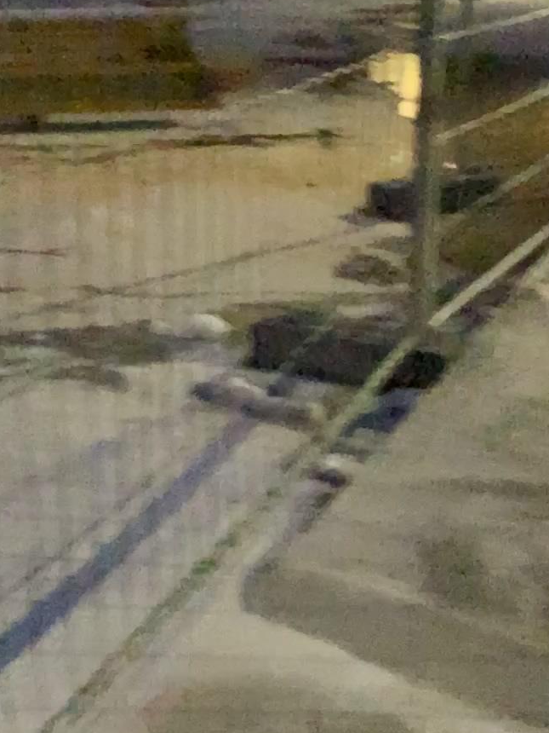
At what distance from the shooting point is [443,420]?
379 cm

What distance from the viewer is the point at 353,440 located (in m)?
3.68

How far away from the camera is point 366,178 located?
365 cm

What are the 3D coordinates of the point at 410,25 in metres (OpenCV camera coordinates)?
(0.38, -0.96, 3.90)

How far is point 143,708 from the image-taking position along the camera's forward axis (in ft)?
8.23

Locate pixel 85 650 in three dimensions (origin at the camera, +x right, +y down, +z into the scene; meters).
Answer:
(-0.38, 0.57, 2.70)

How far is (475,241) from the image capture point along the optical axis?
16.4ft

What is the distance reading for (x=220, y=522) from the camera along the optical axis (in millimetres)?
3232

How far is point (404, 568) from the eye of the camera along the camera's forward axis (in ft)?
9.88

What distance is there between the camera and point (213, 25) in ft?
8.45

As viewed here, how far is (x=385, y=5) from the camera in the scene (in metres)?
3.61
